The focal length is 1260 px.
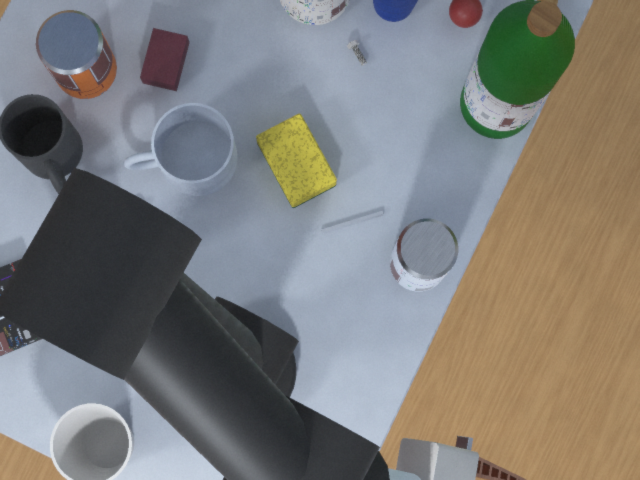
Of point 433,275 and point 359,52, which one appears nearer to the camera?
point 433,275

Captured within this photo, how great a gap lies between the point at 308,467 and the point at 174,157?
24.34 inches

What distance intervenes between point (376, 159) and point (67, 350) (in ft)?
2.487

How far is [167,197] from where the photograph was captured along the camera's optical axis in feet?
4.822

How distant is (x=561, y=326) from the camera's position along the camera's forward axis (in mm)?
2212

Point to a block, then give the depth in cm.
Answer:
(164,59), 146.8 cm

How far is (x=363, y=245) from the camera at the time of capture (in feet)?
4.800

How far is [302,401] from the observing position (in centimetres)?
143.5

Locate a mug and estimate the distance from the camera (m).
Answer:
(191, 150), 1.475 m

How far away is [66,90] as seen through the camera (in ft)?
4.792

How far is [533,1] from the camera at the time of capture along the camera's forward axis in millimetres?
1259

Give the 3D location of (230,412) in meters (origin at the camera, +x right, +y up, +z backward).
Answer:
(-0.062, -0.120, -0.878)

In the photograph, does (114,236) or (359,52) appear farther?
(359,52)

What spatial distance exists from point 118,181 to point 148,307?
2.276 feet

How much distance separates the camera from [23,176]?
1472 mm

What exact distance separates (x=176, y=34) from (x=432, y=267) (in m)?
0.416

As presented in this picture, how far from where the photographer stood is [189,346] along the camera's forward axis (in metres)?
0.840

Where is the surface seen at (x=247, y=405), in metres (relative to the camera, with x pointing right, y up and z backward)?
(-0.051, -0.116, -0.886)
